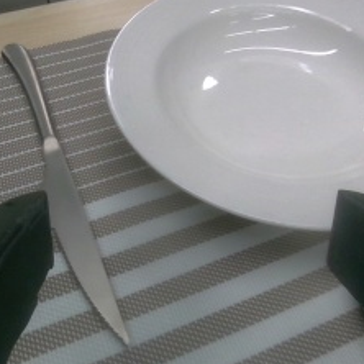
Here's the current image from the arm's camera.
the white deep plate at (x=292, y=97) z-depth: 241 mm.
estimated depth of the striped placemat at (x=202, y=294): 166 mm.
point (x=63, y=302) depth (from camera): 158 mm.
